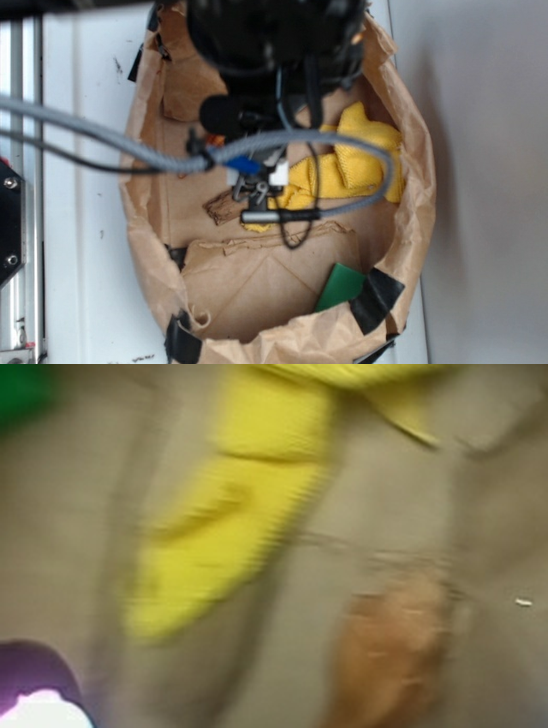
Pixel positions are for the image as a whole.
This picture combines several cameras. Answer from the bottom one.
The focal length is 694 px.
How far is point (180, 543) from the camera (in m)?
0.20
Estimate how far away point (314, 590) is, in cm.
21.2
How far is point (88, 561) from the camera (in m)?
0.21
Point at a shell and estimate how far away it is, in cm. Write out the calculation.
Location: (381, 664)
Edges: (328, 678), (422, 713)
Apparent size = √((422 − 328)² + (713 − 678)²) = 100 px
Actual size ≈ 2.7 cm
Depth = focal length × actual size / apparent size = 694 × 2.7 / 100 = 18.7 cm
